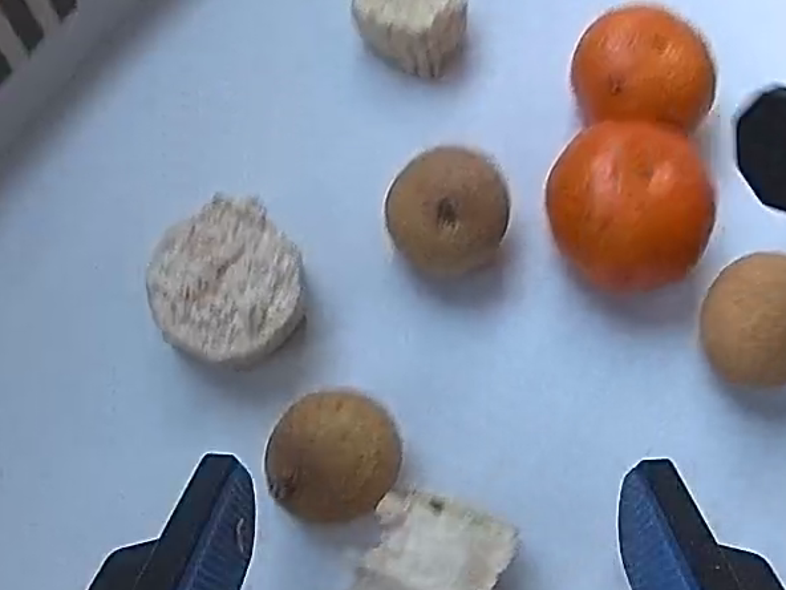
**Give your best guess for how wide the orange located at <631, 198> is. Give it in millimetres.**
33 mm

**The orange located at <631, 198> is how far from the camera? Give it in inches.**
5.8 in

